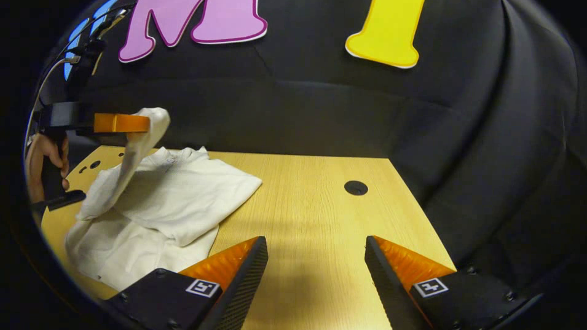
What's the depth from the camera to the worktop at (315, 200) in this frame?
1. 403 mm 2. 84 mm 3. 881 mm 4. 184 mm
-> 1. 403 mm
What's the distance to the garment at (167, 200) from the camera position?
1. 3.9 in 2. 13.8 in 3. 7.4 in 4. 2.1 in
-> 2. 13.8 in
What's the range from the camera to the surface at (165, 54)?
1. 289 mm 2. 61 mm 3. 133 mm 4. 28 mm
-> 1. 289 mm
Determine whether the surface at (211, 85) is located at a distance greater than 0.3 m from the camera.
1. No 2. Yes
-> 2. Yes
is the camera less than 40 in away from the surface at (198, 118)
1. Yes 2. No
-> 1. Yes
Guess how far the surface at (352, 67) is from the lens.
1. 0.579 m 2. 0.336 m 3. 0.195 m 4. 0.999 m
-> 2. 0.336 m
